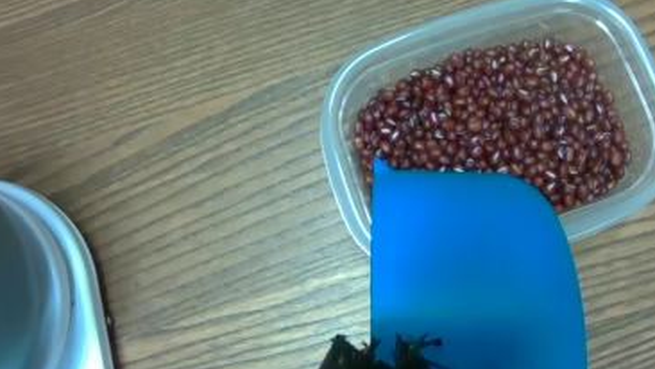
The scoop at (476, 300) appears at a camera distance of 10.1 cm.
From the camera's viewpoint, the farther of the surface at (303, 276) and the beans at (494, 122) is the surface at (303, 276).
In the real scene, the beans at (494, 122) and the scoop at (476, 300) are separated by 19.9 cm, point to point.
